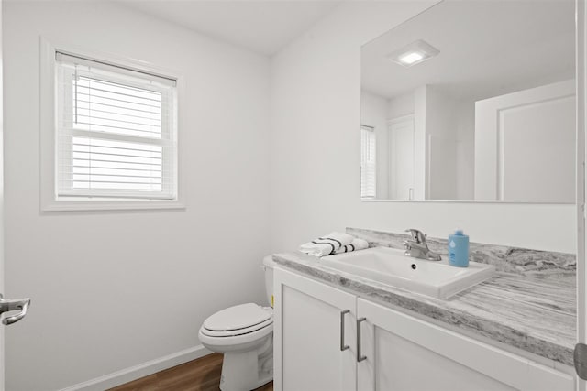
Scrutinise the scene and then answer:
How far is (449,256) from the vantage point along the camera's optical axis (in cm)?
117

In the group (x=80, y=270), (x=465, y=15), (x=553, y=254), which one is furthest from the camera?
(x=80, y=270)

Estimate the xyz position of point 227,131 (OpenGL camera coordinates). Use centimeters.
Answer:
(-52, 51, -227)

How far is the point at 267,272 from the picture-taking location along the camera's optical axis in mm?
2180

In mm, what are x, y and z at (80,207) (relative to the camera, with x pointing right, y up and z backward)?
(-1268, -71, -1695)

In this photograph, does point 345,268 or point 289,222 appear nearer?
point 345,268

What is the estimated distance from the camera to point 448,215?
1334 millimetres

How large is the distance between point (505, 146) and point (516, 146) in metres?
0.04

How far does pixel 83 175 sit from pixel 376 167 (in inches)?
70.0

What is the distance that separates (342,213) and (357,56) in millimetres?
972

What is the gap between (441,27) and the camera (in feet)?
4.43

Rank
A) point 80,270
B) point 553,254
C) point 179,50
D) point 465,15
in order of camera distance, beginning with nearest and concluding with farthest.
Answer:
point 553,254 → point 465,15 → point 80,270 → point 179,50

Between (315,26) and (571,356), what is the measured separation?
2135 millimetres

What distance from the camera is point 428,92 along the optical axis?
1439 millimetres

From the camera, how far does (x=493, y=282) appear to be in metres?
1.01

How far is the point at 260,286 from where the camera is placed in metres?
2.44

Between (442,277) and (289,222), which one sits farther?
(289,222)

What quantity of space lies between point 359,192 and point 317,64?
977mm

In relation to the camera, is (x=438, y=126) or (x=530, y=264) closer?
(x=530, y=264)

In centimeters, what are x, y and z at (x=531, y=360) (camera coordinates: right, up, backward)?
(53, -37, -64)

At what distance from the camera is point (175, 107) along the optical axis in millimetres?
2051

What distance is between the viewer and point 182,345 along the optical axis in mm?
2051

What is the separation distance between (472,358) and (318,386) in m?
0.69
